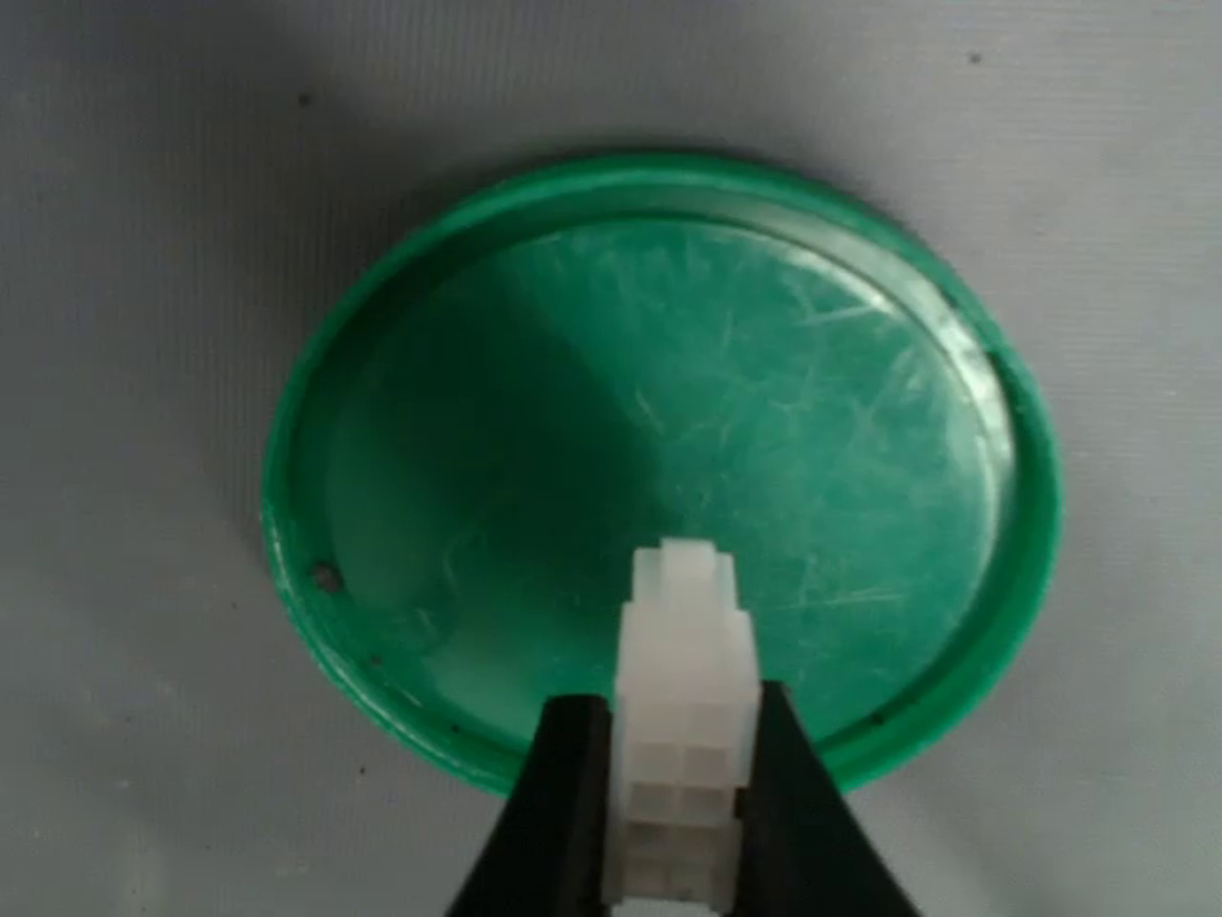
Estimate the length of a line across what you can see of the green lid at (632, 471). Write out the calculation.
True span: about 8.5 cm
Edge pixels: (262, 476), (1058, 467)
Span in the image = sqrt((1058 - 262)^2 + (476 - 467)^2) = 796 px
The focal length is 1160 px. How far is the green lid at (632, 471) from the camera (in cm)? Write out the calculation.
Distance = focal length * true span / span in the image = 1160 * 8.5 / 796 = 12.4 cm
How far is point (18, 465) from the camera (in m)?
0.13
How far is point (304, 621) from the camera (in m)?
0.14
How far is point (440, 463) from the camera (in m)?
0.13
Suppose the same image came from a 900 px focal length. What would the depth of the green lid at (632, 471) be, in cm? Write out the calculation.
Distance = focal length * true span / span in the image = 900 * 8.5 / 796 = 9.6 cm
